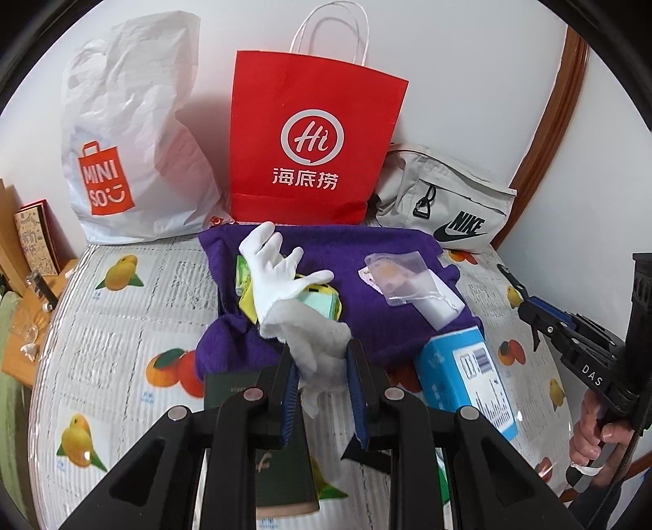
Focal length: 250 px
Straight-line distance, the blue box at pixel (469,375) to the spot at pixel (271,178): 14 in.
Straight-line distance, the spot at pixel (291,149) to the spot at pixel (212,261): 7 in.
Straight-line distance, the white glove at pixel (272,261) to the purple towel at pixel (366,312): 5 in.
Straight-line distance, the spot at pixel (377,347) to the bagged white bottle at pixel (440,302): 4 in.
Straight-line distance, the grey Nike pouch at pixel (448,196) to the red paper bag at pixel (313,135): 10 in.
